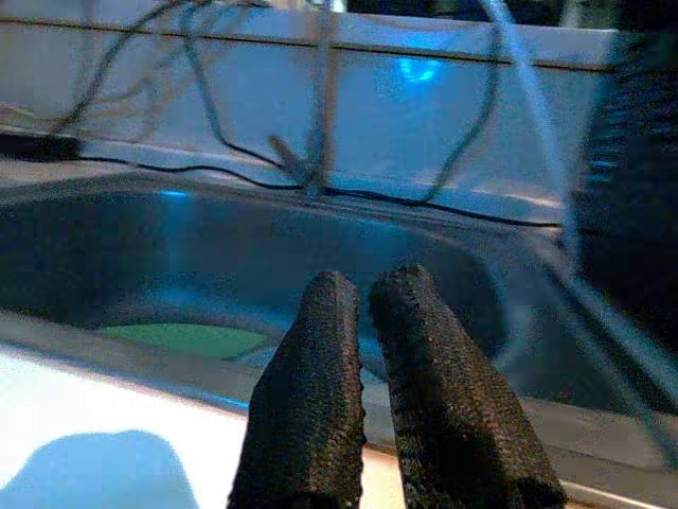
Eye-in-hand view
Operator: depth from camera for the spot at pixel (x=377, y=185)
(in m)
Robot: The estimated depth of the spot at pixel (x=377, y=185) from the camera is 0.59 meters.
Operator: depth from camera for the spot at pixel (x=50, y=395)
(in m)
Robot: The estimated depth of the spot at pixel (x=50, y=395) from the camera is 0.15 meters.
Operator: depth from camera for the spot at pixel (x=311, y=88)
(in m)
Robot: The estimated depth of the spot at pixel (x=311, y=88) from the camera is 0.55 meters.
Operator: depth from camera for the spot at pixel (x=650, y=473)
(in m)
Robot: The estimated depth of the spot at pixel (x=650, y=473) from the camera is 0.14 meters.
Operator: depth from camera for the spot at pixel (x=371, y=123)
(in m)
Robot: The estimated depth of the spot at pixel (x=371, y=123) from the camera is 0.56 meters.
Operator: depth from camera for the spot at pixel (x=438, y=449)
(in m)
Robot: The estimated depth of the spot at pixel (x=438, y=449) from the camera is 0.06 meters.
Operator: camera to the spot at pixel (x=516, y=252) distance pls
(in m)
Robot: The camera's distance to the spot at pixel (x=516, y=252) comes out to 0.42 meters.
